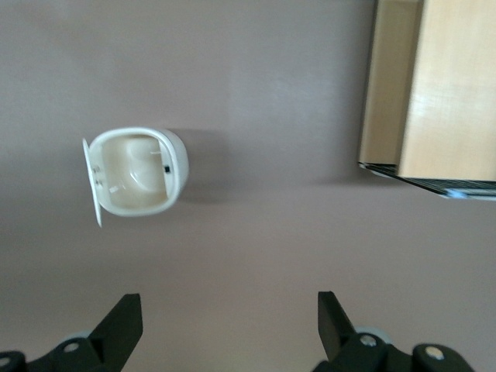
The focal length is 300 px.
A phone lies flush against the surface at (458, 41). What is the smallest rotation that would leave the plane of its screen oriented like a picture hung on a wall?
90°
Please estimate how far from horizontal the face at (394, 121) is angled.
85°
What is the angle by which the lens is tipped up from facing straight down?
13°
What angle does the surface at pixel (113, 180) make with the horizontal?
75°
